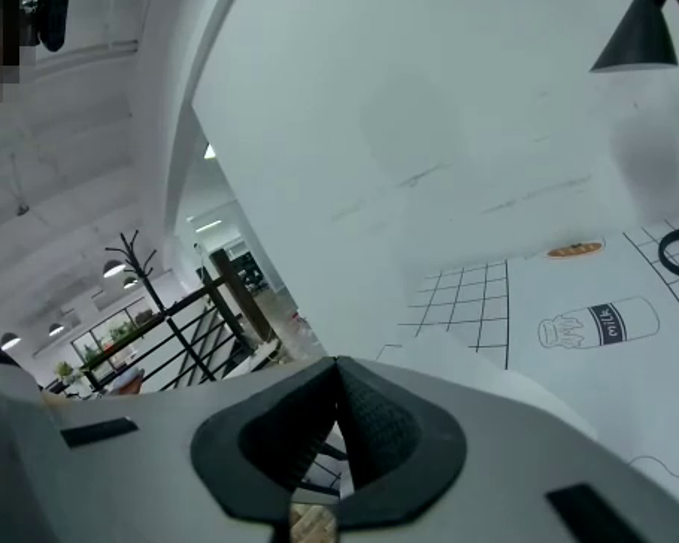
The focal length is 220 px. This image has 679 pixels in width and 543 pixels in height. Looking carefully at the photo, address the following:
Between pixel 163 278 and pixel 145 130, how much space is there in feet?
12.294

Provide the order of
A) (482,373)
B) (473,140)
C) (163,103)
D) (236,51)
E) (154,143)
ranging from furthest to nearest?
(154,143) → (163,103) → (236,51) → (473,140) → (482,373)

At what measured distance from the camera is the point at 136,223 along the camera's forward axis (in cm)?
385.1

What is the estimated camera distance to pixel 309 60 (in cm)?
54.3

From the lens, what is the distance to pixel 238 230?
458.8 centimetres

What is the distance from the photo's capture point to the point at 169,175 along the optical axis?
5.711ft

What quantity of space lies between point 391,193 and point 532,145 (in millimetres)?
396

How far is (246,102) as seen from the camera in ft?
2.601

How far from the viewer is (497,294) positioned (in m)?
0.436

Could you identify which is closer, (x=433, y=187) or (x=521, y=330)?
(x=521, y=330)

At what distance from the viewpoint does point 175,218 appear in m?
2.938

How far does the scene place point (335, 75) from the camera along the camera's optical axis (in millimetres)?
534

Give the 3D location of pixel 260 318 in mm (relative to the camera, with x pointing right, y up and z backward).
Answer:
(-873, -530, -2420)

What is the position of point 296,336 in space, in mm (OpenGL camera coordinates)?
(-530, -805, -2727)

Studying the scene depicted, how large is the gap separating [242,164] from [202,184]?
3197 millimetres

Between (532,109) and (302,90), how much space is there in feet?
2.241

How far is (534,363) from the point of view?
264mm

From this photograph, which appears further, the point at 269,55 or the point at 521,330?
the point at 269,55

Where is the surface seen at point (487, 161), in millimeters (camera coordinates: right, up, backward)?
(357, 257, -446)

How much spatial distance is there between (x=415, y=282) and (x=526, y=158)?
0.503 m

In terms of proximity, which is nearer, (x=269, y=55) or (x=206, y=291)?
(x=269, y=55)

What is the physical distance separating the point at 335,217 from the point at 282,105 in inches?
18.82

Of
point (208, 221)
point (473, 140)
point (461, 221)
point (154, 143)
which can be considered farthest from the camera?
point (208, 221)
